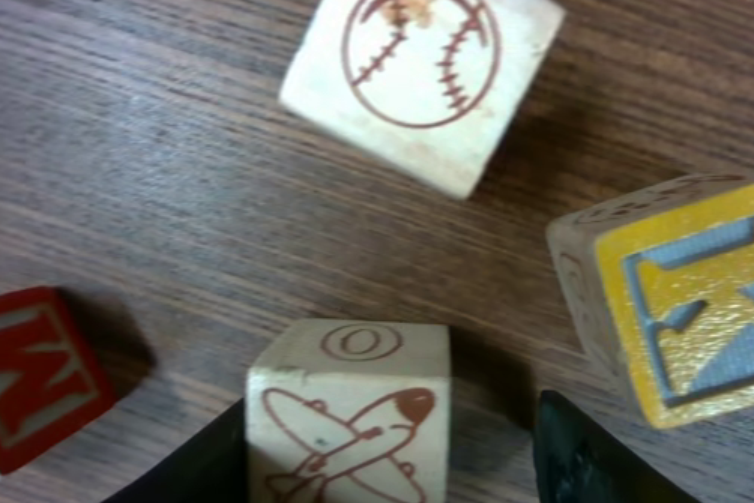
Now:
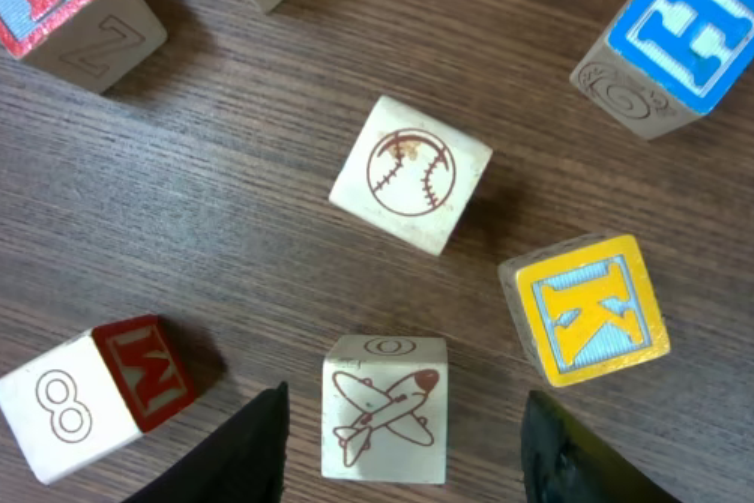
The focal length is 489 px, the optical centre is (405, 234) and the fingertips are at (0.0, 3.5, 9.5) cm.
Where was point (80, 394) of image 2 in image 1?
out of view
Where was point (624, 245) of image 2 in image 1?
out of view
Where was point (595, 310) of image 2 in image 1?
[730, 301]
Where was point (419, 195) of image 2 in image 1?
[434, 92]
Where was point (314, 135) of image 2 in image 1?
[272, 18]
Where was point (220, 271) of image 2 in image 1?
[140, 223]
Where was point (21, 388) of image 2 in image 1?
out of view
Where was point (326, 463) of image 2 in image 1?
out of view
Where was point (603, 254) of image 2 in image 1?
[749, 207]
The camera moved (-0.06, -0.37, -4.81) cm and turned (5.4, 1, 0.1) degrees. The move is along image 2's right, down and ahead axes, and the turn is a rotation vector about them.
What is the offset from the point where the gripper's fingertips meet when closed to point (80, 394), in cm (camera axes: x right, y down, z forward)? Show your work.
Match in image 1: out of view, so can't triangulate
Depth by eye ≈ 11.9 cm
Right of the camera = (x - centre x) · depth / focal length = (80 - 405) · 11.9 / 489 = -7.9 cm
Down from the camera = (y - centre y) · depth / focal length = (394 - 234) · 11.9 / 489 = 3.9 cm
Offset = (right, down, depth) - fingertips = (-7.9, 3.9, 11.9) - (0.0, 3.5, 9.5) = (-7.9, 0.4, 2.4) cm
If I closed now, would that point be between the fingertips? no
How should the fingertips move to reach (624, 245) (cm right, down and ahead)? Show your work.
Match in image 1: out of view, so can't triangulate
Depth by eye ≈ 11.3 cm
Right of the camera = (x - centre x) · depth / focal length = (624 - 405) · 11.3 / 489 = 5.1 cm
Down from the camera = (y - centre y) · depth / focal length = (245 - 234) · 11.3 / 489 = 0.3 cm
Offset = (right, down, depth) - fingertips = (5.1, 0.3, 11.3) - (0.0, 3.5, 9.5) = (5.1, -3.2, 1.8) cm
If I closed now, would that point be between the fingertips? no
